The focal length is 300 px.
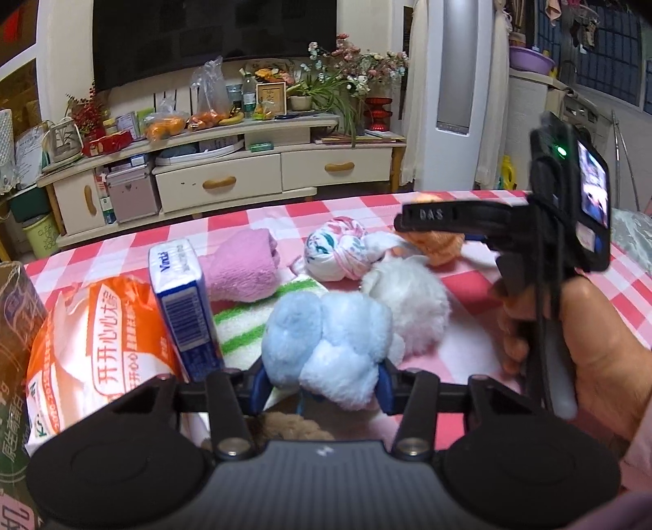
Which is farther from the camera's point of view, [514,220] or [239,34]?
[239,34]

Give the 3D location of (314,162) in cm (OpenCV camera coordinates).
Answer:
(-4.0, -52.6, 123.1)

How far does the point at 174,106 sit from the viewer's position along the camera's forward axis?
111.0 cm

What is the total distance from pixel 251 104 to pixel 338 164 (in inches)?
18.92

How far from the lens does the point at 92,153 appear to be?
0.906m

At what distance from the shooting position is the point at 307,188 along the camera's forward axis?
128.9cm

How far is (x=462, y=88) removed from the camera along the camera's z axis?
105.7 cm

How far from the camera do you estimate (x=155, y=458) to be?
53 millimetres

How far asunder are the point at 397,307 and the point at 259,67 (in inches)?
57.00

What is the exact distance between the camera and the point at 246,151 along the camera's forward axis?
1.146 meters

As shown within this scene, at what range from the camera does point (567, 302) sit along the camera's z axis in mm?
127

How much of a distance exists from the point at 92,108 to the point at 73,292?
145.7cm

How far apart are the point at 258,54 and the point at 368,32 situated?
1.922 feet

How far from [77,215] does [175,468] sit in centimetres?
147.9

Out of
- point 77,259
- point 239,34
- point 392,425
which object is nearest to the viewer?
point 392,425

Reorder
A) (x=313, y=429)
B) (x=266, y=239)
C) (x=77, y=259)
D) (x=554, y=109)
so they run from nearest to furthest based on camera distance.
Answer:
1. (x=313, y=429)
2. (x=266, y=239)
3. (x=77, y=259)
4. (x=554, y=109)

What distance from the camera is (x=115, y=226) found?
3.568 feet

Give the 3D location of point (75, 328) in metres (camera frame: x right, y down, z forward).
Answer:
(-0.129, 0.022, 0.117)

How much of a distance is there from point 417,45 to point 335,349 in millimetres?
1482

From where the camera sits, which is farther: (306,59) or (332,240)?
(306,59)

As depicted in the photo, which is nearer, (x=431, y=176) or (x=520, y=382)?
(x=520, y=382)

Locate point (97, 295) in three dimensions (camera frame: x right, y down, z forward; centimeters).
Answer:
(-13.3, 0.6, 14.2)

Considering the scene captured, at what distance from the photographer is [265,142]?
1.161m
